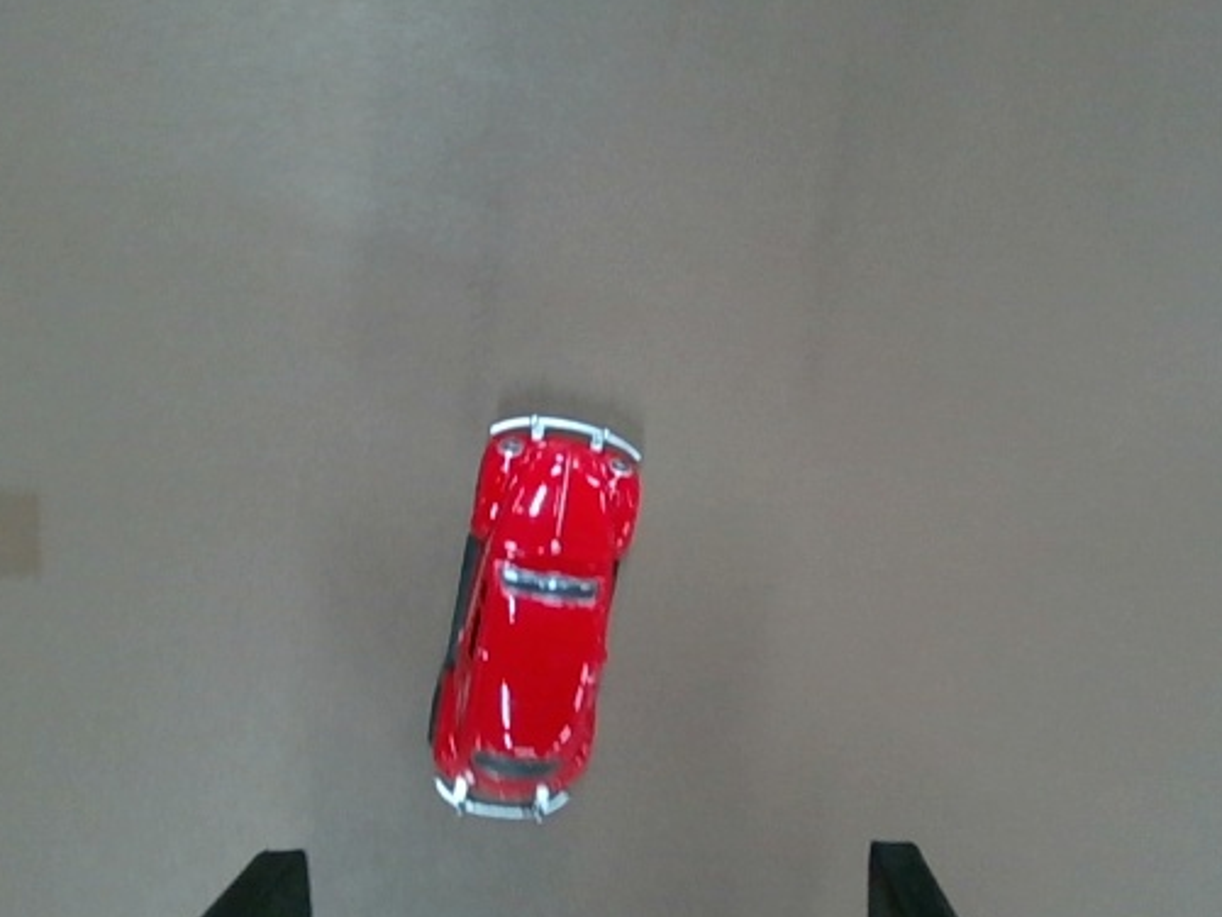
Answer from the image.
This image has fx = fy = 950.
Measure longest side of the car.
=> 119 mm
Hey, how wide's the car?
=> 43 mm
